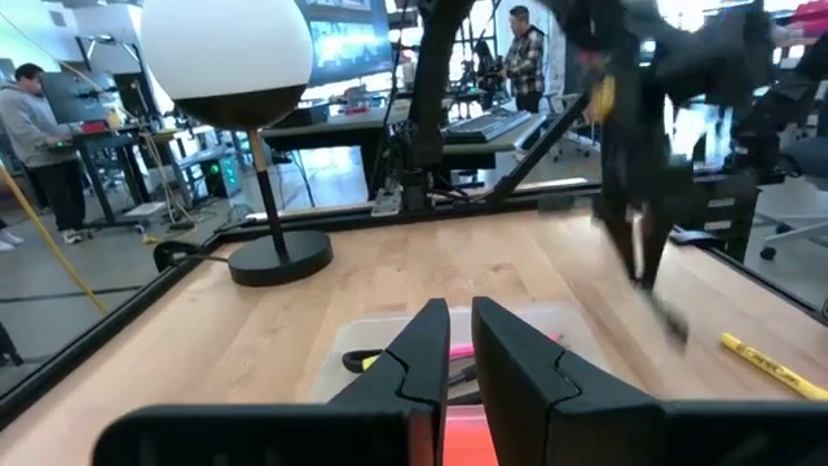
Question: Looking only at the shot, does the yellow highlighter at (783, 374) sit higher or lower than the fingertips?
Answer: Lower

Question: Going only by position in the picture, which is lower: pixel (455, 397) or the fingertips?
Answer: Pixel (455, 397)

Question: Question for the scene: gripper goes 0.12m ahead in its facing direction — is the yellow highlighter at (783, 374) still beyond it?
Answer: Yes

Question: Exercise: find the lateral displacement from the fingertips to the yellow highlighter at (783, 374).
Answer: 268mm to the right

